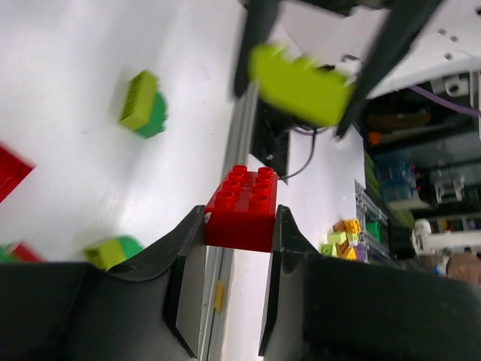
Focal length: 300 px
The estimated length of the green lego at (140, 95) is 2.7 inches.
